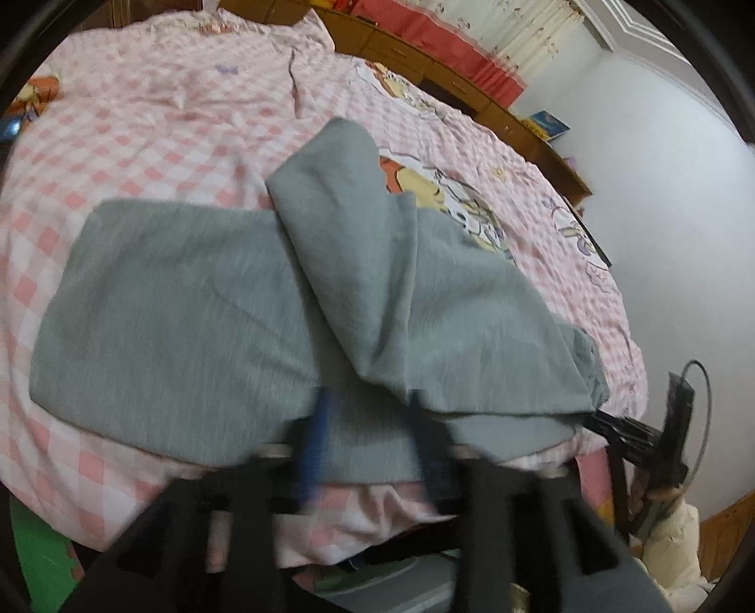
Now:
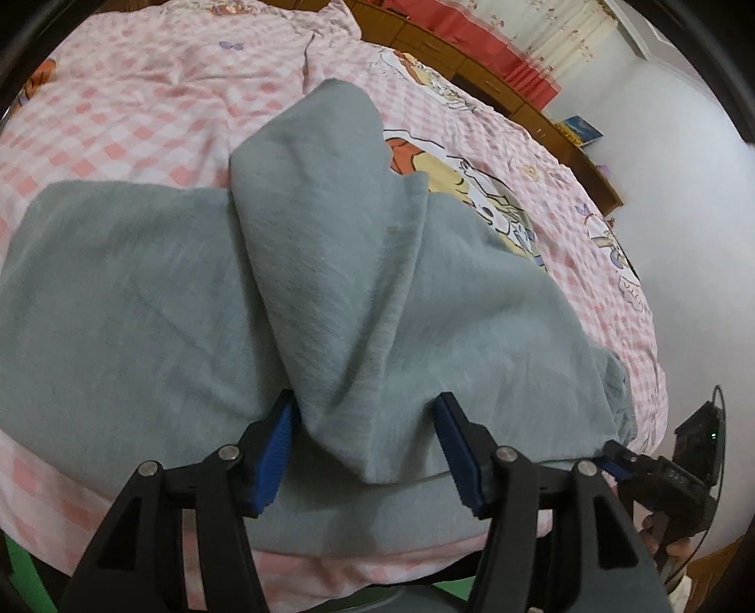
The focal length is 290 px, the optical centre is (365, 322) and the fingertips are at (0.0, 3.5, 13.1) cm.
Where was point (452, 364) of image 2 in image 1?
[445, 333]
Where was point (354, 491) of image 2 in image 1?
[393, 418]
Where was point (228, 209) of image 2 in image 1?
[277, 226]
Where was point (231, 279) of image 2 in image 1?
[288, 278]
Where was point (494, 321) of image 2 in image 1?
[472, 302]
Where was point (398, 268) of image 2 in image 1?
[404, 266]
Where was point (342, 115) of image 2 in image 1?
[353, 151]
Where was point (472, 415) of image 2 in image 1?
[464, 370]
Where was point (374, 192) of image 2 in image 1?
[381, 211]
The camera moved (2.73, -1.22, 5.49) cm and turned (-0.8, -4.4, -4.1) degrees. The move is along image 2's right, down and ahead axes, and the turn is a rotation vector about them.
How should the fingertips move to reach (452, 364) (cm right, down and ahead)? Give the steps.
Same point in image 1: (445, 333)
Lens distortion: small
Corrected for the turn = (445, 333) rotated by (0.8, 4.4, 4.1) degrees = (469, 336)
Shift in y = 336 - 364 = -28 px
Pixels from centre = 336 - 322 = 14 px
Depth = (focal length * move down - pixels from centre * move ahead) / shift = (290 * (-1.22) - 14 * 5.49) / (-28) = (-353.8 - 76.86) / (-28) = -430.66 / (-28) = 15.4 cm
Right of the camera: about 4.8 cm
Down from the camera: about 2.3 cm
Offset = (right, down, depth) - fingertips = (4.8, 2.3, 15.4) - (0.0, 3.5, 13.1) = (4.8, -1.2, 2.3) cm
Between the fingers? no
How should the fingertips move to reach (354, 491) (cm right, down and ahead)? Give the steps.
Same point in image 1: (393, 418)
Lens distortion: too large to triangulate
Estimated depth: about 11.7 cm
Right of the camera: about -0.5 cm
Down from the camera: about 7.8 cm
Offset = (right, down, depth) - fingertips = (-0.5, 7.8, 11.7) - (0.0, 3.5, 13.1) = (-0.5, 4.3, -1.4) cm
Between the fingers? no
